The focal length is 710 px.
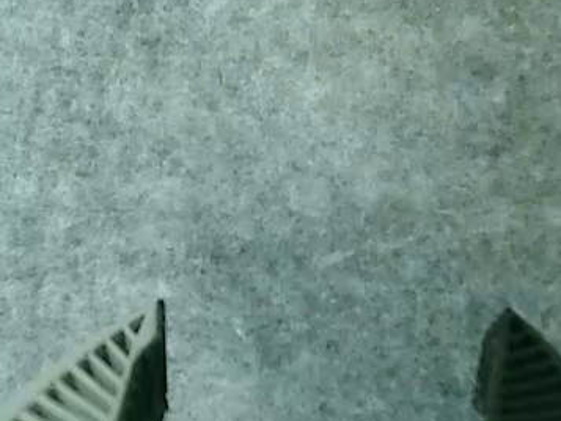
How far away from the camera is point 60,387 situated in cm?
9.6

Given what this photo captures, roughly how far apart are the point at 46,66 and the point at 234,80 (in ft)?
0.120

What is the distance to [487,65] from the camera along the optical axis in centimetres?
13.5

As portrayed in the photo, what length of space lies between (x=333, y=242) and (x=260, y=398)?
1.21 inches

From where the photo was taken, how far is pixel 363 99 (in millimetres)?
134

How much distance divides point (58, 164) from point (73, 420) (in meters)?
0.058

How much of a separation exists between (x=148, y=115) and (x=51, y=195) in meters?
0.024

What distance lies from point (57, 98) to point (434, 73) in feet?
0.234

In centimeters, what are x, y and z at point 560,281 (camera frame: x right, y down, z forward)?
(5.0, 1.3, 13.1)

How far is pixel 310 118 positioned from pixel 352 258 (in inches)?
1.07

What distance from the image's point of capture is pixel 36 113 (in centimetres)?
13.4

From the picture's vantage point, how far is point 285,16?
0.446 feet

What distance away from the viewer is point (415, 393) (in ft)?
0.423

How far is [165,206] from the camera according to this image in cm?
13.2

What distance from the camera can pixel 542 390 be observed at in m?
0.104

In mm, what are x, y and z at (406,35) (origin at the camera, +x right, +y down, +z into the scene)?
(24, -33, 136)

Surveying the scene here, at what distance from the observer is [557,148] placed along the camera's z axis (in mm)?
134

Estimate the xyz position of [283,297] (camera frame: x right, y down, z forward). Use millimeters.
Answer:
(1, 16, 130)
